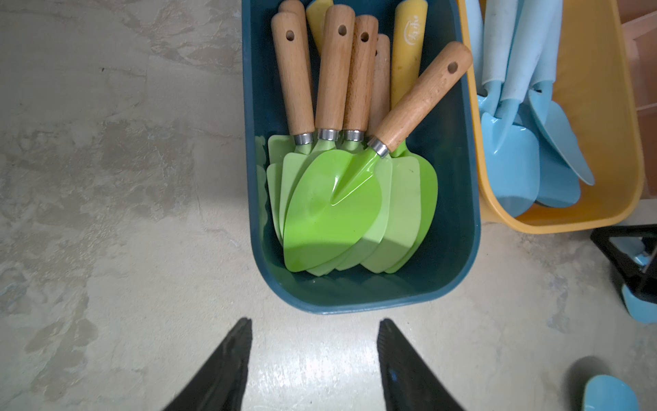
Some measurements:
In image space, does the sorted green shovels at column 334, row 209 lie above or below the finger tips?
In the 2D image, the sorted green shovels at column 334, row 209 is above the finger tips.
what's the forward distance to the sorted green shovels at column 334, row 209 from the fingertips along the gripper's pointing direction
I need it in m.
0.100 m in the pointing direction.
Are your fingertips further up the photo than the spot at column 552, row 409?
Yes.
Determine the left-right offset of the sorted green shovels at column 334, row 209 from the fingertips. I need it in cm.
Roughly 1.2 cm to the right for the sorted green shovels at column 334, row 209.
